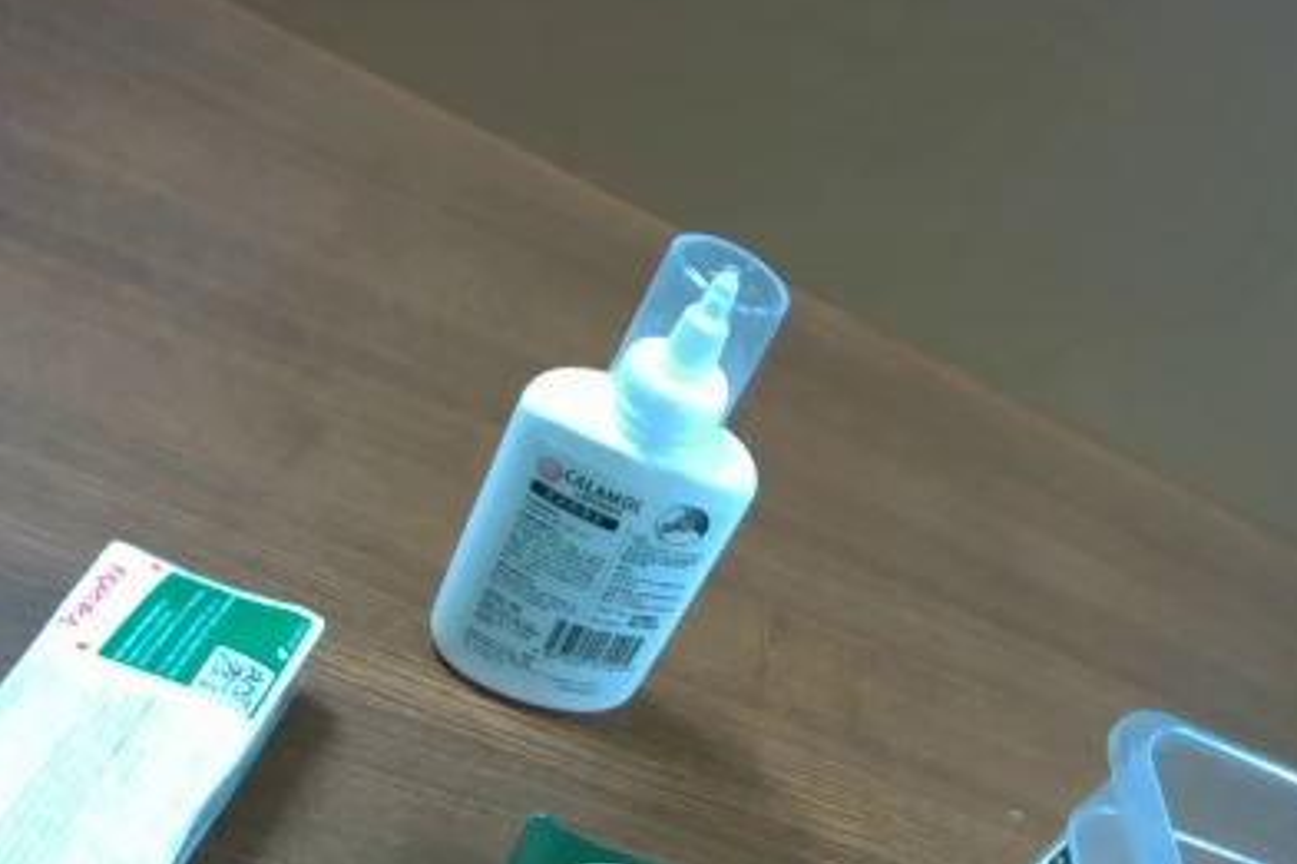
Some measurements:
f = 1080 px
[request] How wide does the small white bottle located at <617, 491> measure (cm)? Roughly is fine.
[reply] about 6 centimeters
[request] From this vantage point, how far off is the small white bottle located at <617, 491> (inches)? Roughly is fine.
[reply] about 10 inches
